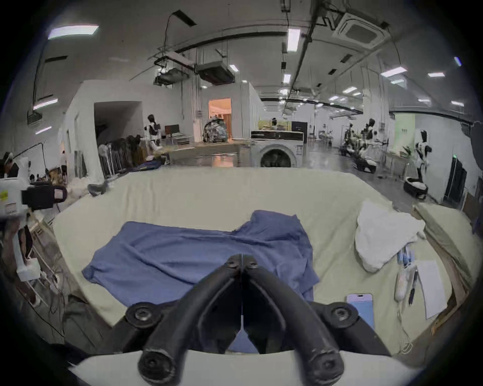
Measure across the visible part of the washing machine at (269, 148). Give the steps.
Actual size ~ 58.0 cm
Opposite edges: (250, 148), (303, 148)
Size in pixels = 303 - 250 = 53 px
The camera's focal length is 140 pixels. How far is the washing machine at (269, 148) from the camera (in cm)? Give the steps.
Depth = focal length * actual size / size in pixels = 140 * 58.0 / 53 = 153.2 cm
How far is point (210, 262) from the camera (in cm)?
32.2
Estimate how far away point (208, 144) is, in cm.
130.7
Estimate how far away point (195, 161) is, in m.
1.280
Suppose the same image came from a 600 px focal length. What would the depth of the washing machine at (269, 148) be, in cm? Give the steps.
Depth = focal length * actual size / size in pixels = 600 * 58.0 / 53 = 656.6 cm
